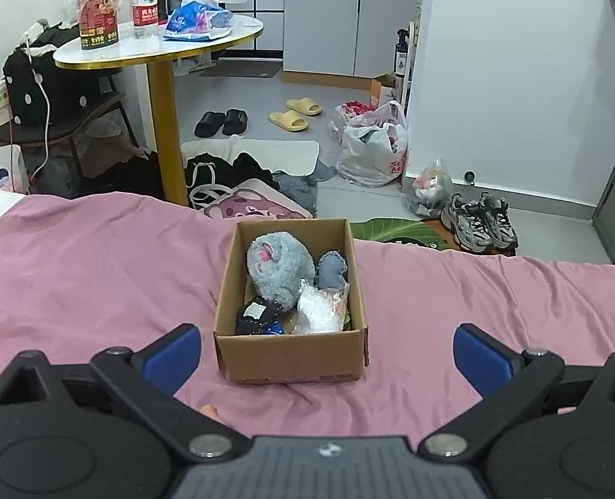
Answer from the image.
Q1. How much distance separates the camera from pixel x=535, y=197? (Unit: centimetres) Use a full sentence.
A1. Pixel x=535, y=197 sits 145.0 cm from the camera.

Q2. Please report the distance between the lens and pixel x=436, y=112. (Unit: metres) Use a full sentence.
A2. Pixel x=436, y=112 sits 1.351 m from the camera.

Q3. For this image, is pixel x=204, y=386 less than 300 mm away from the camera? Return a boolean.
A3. False

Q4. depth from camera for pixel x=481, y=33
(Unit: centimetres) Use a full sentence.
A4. From the viewpoint of this photo, pixel x=481, y=33 is 111.7 cm away.

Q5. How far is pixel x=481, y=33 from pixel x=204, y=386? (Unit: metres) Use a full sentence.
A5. Pixel x=204, y=386 lies at a distance from pixel x=481, y=33 of about 1.316 m.

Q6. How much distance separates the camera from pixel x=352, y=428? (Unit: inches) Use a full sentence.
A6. Pixel x=352, y=428 has a depth from the camera of 15.7 in.

